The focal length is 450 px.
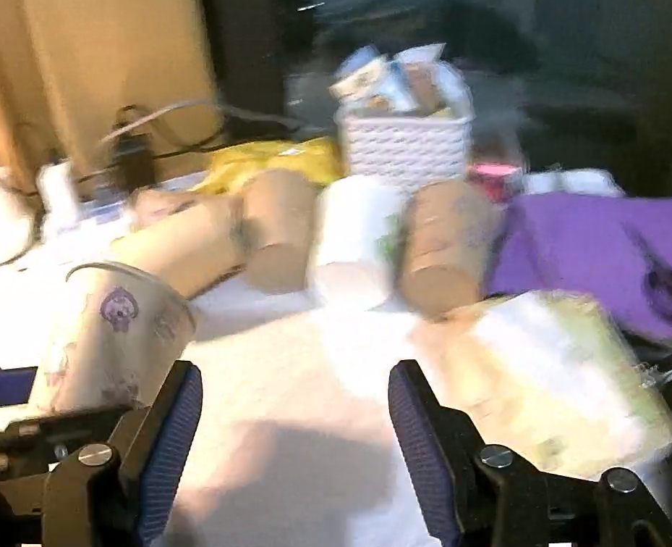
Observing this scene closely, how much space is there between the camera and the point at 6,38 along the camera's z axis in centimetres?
30.6

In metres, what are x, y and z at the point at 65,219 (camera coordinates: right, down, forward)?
(-0.264, -0.051, 0.376)

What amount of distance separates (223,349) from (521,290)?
8.29 inches

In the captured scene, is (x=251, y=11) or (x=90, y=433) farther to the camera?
(x=251, y=11)

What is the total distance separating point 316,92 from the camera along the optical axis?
0.468 m

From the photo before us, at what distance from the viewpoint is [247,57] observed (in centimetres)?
40.5

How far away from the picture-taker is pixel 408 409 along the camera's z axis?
105 millimetres

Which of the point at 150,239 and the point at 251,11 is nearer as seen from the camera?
the point at 150,239

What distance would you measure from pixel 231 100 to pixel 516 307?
0.346m

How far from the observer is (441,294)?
29.3 centimetres

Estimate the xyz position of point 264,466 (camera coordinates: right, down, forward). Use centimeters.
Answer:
(-3.7, 10.5, 22.5)

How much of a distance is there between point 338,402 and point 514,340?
0.368ft

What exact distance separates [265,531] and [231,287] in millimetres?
198

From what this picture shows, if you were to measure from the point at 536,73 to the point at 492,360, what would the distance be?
475mm

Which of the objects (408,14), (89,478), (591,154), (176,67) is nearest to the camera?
(89,478)

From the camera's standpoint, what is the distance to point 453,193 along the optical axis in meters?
0.319

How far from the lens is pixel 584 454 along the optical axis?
0.526ft

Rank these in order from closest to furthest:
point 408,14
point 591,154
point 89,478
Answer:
point 89,478
point 408,14
point 591,154

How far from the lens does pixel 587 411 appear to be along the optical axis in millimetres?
170

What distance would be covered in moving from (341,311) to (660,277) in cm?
25.2

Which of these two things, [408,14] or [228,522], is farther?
[408,14]

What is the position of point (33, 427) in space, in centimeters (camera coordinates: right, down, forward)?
(-10.2, 5.5, 12.1)

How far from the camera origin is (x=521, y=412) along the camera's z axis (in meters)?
0.184
